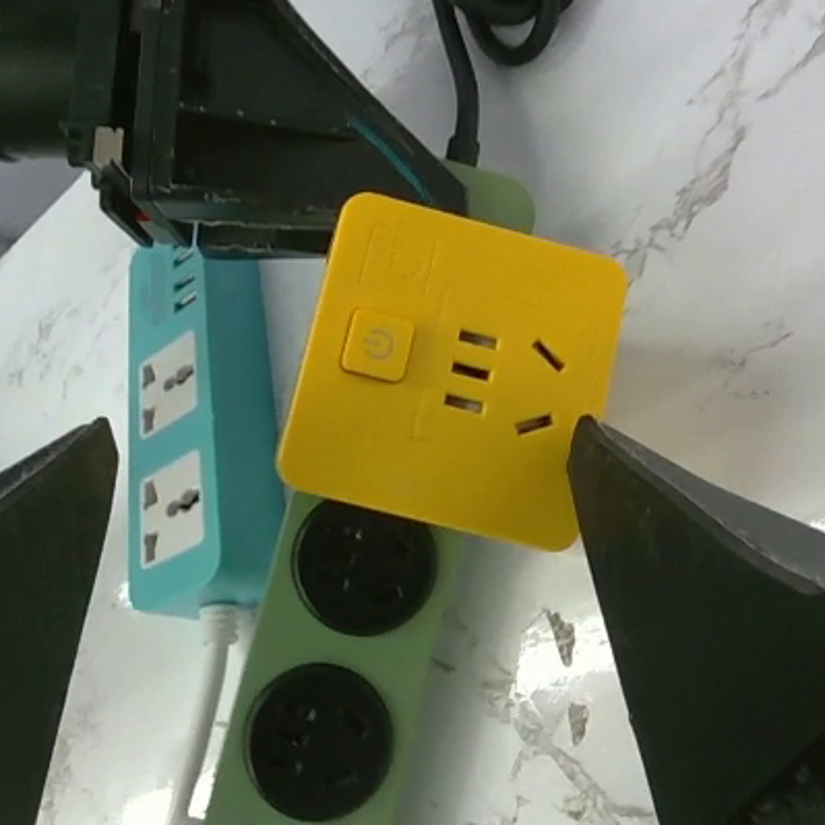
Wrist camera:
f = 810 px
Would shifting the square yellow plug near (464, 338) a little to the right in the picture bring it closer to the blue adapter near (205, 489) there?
No.

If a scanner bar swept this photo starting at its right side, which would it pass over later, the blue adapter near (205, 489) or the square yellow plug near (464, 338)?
The blue adapter.

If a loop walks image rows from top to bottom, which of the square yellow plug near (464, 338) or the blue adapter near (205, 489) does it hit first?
The square yellow plug.

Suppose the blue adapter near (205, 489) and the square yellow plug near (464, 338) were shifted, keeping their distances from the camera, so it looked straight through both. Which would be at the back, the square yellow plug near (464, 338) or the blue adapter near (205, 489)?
The blue adapter.

